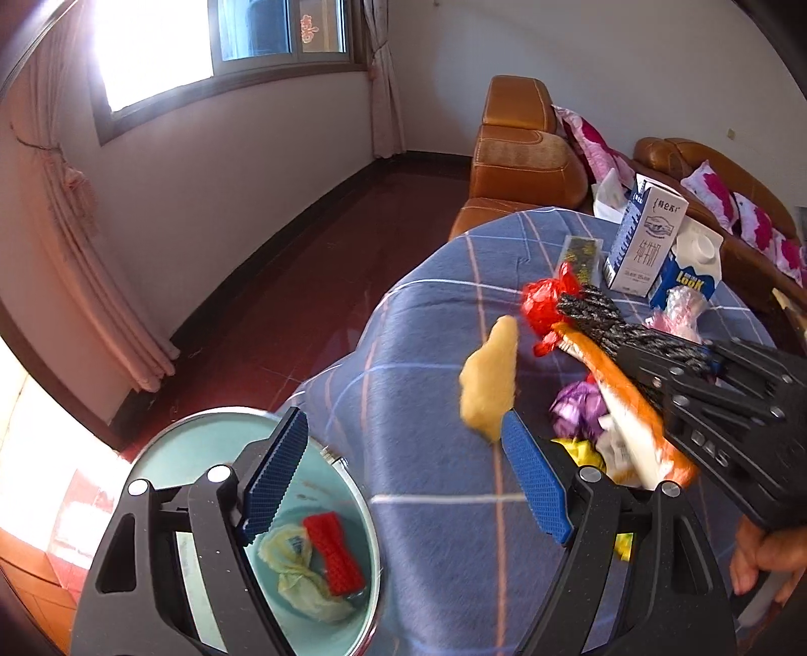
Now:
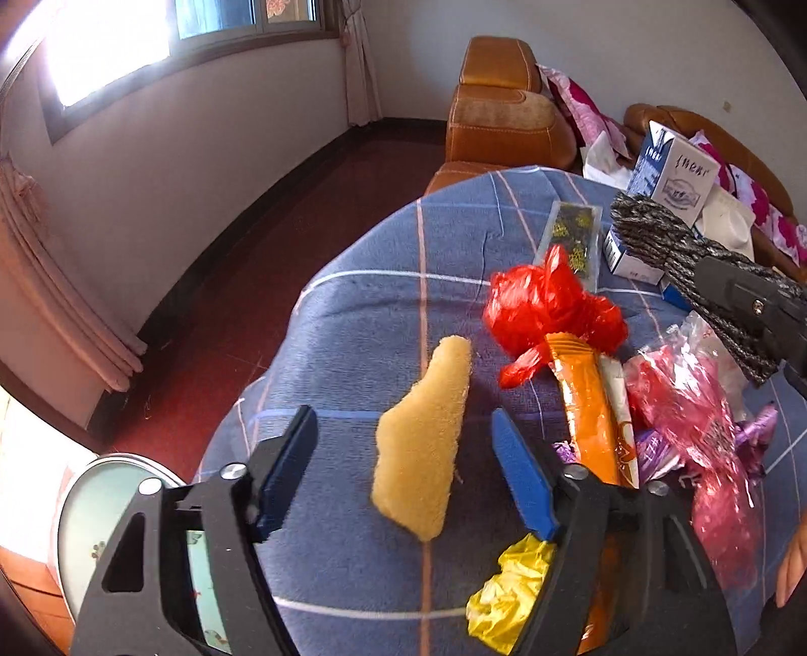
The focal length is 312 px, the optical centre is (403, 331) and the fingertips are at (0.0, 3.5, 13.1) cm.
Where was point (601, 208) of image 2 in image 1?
[602, 240]
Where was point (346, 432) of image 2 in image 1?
[439, 377]
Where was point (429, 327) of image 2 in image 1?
[485, 317]
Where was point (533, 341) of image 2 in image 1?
[555, 325]
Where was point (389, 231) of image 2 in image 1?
[449, 253]
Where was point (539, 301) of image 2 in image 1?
[557, 298]
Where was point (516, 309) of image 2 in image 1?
[543, 302]
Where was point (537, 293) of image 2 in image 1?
[556, 293]
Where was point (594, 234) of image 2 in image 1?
[596, 260]
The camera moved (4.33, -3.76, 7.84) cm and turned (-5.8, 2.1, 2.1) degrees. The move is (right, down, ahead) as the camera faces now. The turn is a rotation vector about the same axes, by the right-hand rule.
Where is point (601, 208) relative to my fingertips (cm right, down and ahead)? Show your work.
In image 1: (602, 240)
Lens distortion: too large to triangulate
Depth ≈ 23.6 cm
Right of the camera ≈ 18.8 cm
Down from the camera ≈ -11.7 cm
Offset = (right, down, depth) − fingertips = (18.8, -11.7, 23.6) − (0.0, 3.5, 13.1) = (18.8, -15.2, 10.5) cm
Would closing now pinch that exact spot? no
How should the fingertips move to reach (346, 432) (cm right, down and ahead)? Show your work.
In image 1: (439, 377)
Lens distortion: small
Without the rotation = (439, 377) rotated by (5.8, -2.1, -2.1) degrees = (428, 344)
Shift in y = 344 − 432 = -88 px
Pixels from centre = 344 − 331 = 13 px
Depth = (focal length × move down − pixels from centre × move ahead) / shift = (312 × (-3.76) − 13 × 7.84) / (-88) = (-1173.12 − 101.92) / (-88) = -1275.04 / (-88) = 14.5 cm
Right of the camera ≈ -2.8 cm
Down from the camera ≈ 4.9 cm
Offset = (right, down, depth) − fingertips = (-2.8, 4.9, 14.5) − (0.0, 3.5, 13.1) = (-2.8, 1.4, 1.4) cm
Would closing now pinch that exact spot? maybe
